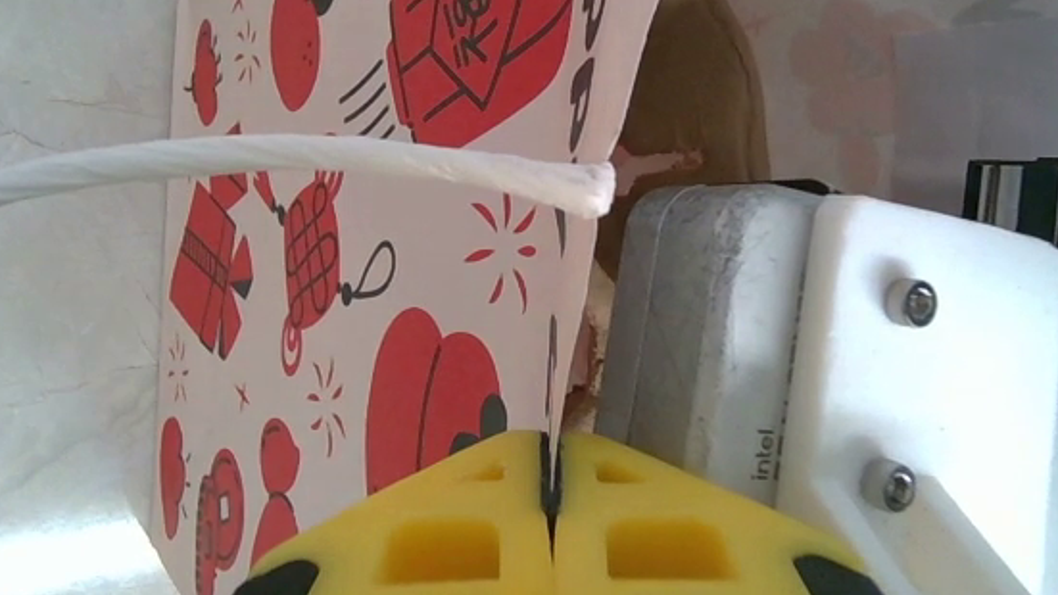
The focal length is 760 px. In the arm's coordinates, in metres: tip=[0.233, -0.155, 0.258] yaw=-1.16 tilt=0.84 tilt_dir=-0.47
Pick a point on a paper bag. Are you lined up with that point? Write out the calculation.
Paper bag: pixel (361, 323)
Going straight down, the gripper lands at: (122, 309)
Offset right in the image ≈ 0.011 m
Offset up in the image ≈ 0.010 m
Image right, in the arm's axes = (cos(yaw), sin(yaw)) = (cos(-1.16), sin(-1.16)) = (0.399, -0.917)
Image up, in the arm's axes = (-sin(yaw), cos(yaw)) = (0.917, 0.399)
Move = offset right × image right + offset up × image up = 0.011 × (0.399, -0.917) + 0.010 × (0.917, 0.399) = (0.014, -0.006) m
Target = tip + move = (0.233, -0.155) + (0.014, -0.006) = (0.247, -0.161) m
Length of the move = √(0.014² + (-0.006)²) = 0.015 m
Lined up (within 0.02 m)? 0.015 < 0.02, so yes
